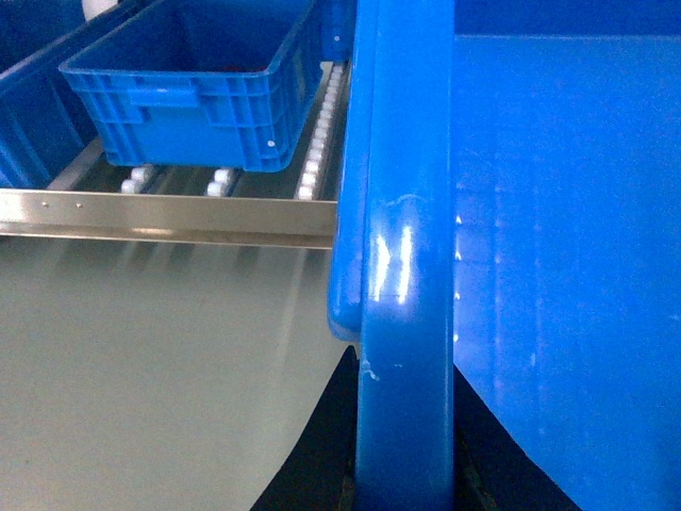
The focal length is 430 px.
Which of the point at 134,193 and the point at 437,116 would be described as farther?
the point at 134,193

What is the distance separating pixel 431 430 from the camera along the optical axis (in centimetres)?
6.7

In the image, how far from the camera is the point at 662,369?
0.716 ft

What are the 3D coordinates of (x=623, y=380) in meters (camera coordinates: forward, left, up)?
(0.225, -0.143, -0.061)

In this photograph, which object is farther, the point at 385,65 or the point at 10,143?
the point at 10,143

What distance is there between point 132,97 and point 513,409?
0.668 m

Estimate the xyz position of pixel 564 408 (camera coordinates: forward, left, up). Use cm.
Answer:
(21.4, -10.7, -7.2)

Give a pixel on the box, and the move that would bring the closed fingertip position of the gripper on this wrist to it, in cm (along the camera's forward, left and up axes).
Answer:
(403,265), offset (-2.8, 0.0, 2.3)

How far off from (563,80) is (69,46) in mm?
802

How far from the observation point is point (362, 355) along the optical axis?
0.071 meters

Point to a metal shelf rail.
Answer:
[160,217]

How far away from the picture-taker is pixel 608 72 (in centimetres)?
26.5

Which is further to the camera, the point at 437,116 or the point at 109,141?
the point at 109,141

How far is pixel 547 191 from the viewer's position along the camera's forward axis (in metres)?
0.238

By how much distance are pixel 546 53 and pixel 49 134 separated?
765 mm

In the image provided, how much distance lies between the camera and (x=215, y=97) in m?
0.622

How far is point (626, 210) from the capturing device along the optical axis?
237 mm

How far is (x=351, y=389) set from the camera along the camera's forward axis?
0.077 meters

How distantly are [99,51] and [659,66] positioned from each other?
0.770m
